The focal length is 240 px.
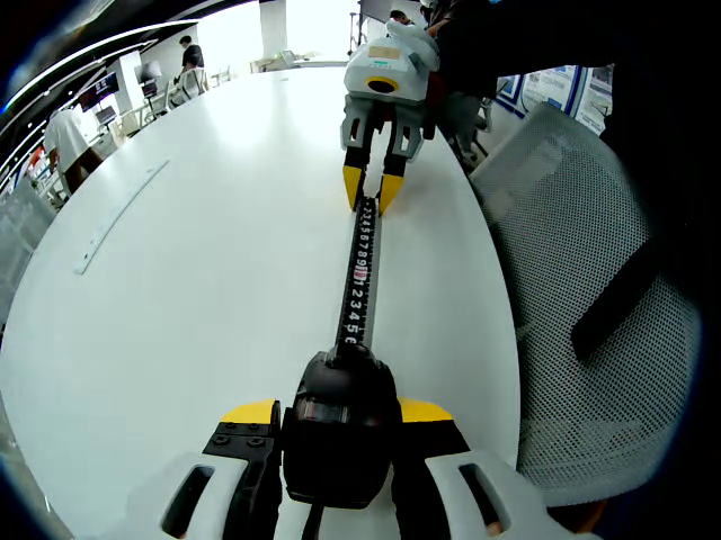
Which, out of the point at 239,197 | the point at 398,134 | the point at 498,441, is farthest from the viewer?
the point at 239,197

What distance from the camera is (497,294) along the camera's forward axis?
20.8 cm

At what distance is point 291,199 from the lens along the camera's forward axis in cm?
26.3

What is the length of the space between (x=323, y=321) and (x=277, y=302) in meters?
0.043

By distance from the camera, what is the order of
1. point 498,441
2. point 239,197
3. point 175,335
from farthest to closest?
point 239,197
point 175,335
point 498,441

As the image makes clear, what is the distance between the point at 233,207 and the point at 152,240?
0.124 m

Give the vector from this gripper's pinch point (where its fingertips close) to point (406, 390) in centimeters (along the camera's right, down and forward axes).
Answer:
(3.8, 2.2, 4.5)

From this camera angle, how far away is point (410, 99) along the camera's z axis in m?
0.171

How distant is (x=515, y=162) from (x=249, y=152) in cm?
42.0

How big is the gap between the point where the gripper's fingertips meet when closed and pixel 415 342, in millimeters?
82

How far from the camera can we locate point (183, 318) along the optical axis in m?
0.180

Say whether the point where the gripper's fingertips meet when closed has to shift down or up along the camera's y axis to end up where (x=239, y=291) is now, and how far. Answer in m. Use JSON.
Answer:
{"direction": "up", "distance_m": 0.050}

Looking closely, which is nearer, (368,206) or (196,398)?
(196,398)

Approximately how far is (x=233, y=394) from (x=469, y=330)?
200 mm

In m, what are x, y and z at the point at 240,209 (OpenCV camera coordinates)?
(-0.129, -0.086, 0.254)

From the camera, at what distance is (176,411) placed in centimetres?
13.6

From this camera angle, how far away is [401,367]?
0.170 meters

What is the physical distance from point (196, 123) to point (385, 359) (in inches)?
30.33

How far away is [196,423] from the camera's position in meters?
0.134

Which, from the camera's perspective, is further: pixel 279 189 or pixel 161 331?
pixel 279 189

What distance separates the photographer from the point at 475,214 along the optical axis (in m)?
0.269

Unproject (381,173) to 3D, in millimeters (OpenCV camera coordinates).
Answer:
(43, -148, 299)

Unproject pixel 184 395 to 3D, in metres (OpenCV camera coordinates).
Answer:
(-0.135, 0.092, 0.144)

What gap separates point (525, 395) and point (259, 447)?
0.791 ft

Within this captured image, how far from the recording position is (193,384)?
0.495ft

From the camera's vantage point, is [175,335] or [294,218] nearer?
[175,335]

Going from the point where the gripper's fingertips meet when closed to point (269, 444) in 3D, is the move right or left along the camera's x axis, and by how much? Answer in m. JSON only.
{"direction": "left", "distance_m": 0.030}
